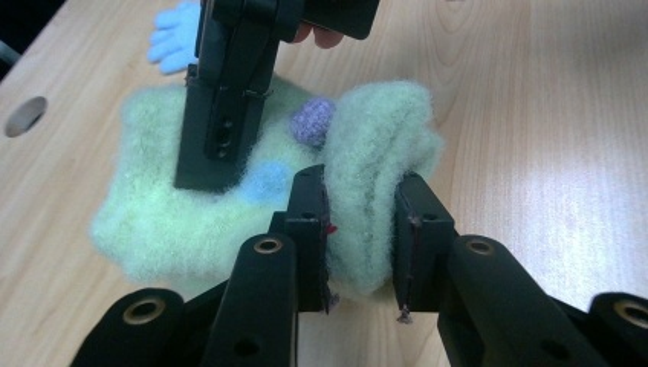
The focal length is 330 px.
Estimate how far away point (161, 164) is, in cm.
9.9
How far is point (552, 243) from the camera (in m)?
0.150
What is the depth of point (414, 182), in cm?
9.1
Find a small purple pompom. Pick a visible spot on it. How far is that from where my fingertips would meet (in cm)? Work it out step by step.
Where the fingertips would meet: at (352, 205), depth ~ 11.4 cm
Small purple pompom: at (311, 118), depth ~ 10.1 cm
Ahead = object depth - fingertip depth = 10.1 - 11.4 = -1.3 cm
Right of the fingertips ~ -1.4 cm
Down from the fingertips ~ -2.7 cm
Straight-line distance = sqrt(ahead**2 + right**2 + down**2) = sqrt((-1.3)**2 + (-1.4)**2 + (-2.7)**2) = 3.3 cm
